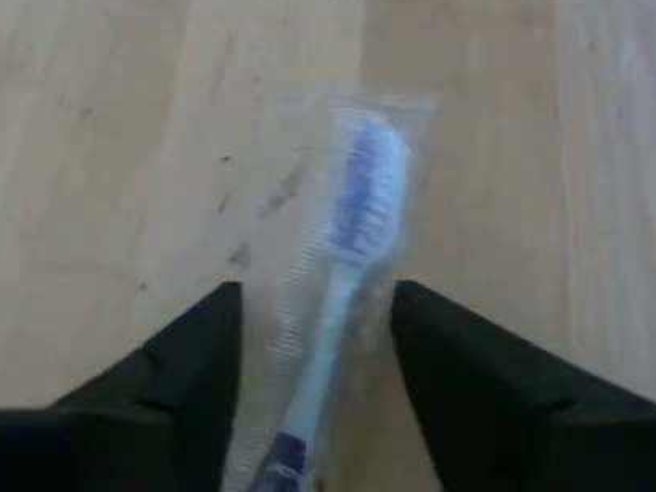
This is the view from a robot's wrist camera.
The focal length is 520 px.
Should you shift left or right to be lined up with the toothbrush located at 365,221?
Options: right | left
right
Using the camera on my hand, how far up or down is the toothbrush located at 365,221 from where I point, in centimeters?
Up: 1.5 cm
Given the gripper's current pointing direction, how far ahead of the fingertips is the toothbrush located at 365,221, in centimeters?
0.7 cm
